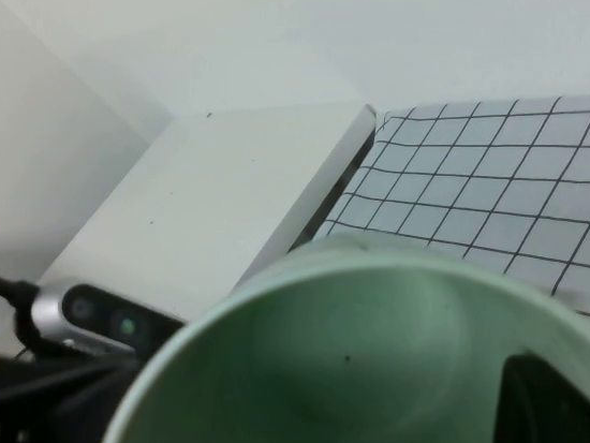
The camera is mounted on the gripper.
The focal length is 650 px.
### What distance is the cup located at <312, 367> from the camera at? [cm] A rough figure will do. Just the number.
19

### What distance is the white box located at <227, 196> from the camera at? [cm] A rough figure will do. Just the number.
91

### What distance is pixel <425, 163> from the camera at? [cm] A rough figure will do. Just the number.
70

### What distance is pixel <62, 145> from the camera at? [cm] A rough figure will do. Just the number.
127

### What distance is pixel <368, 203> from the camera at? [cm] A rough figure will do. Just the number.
73

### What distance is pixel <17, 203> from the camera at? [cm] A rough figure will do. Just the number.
123

